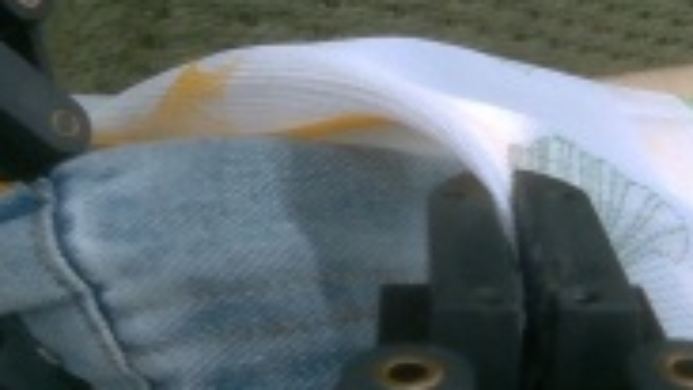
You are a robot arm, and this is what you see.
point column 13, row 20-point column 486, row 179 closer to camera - point column 486, row 179
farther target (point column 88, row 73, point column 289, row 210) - point column 88, row 73
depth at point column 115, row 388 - 5.1in
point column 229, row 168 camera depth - 4.5in
